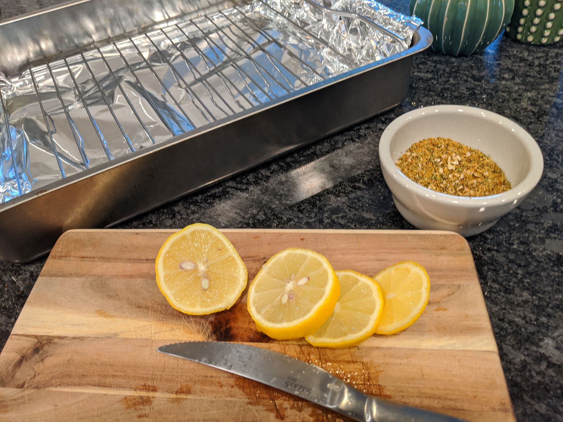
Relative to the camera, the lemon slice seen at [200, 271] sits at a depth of 29.7 cm.
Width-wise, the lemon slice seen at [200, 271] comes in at 5.4 cm.
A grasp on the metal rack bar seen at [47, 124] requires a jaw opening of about 0.3 cm.
